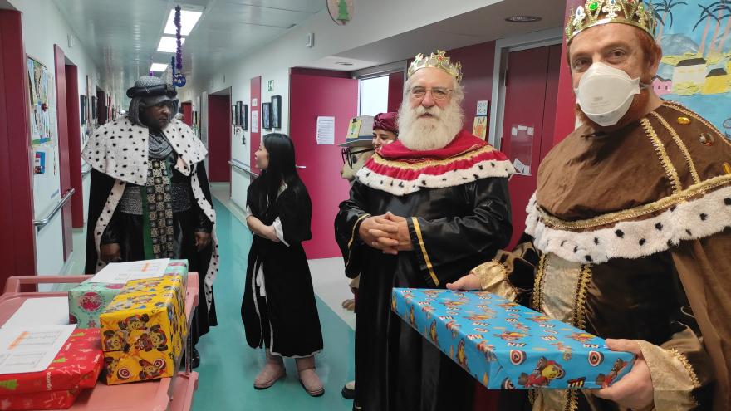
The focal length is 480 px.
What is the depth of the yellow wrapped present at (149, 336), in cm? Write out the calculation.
Opposite edges: (143, 278), (143, 381)
True span ≈ 21.5 cm
Apparent span = 381 − 278 = 103 px
Depth = focal length × true span / apparent span = 480 × 21.5 / 103 = 100.2 cm
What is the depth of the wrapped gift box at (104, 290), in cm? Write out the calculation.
Opposite edges: (69, 312), (187, 260)
True span ≈ 31.1 cm
Apparent span = √((187 − 69)² + (312 − 260)²) = 129 px
Depth = focal length × true span / apparent span = 480 × 31.1 / 129 = 115.7 cm
